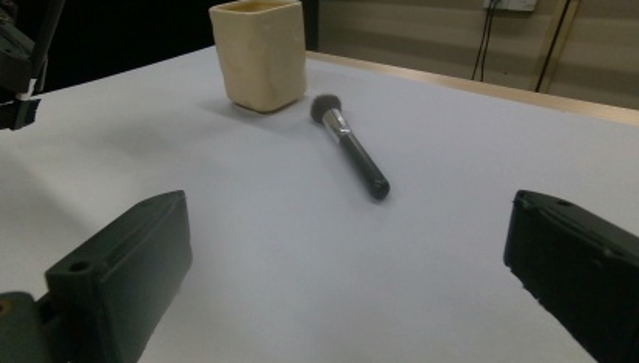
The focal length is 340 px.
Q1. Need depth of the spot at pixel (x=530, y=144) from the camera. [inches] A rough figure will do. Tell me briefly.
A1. 12 inches or so.

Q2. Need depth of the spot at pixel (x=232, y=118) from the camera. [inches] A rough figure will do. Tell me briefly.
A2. 15 inches or so.

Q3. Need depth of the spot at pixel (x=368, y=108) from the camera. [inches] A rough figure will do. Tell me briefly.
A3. 15 inches or so.

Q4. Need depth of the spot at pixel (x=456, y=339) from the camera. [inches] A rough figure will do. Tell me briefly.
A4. 7 inches or so.

